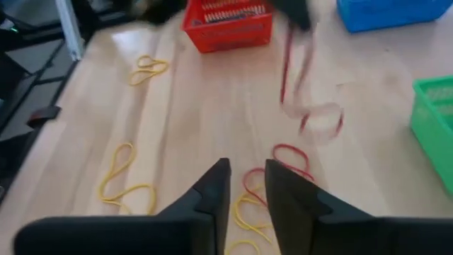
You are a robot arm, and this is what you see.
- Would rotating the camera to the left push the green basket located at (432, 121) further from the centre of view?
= yes
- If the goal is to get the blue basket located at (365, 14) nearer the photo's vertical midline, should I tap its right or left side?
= right
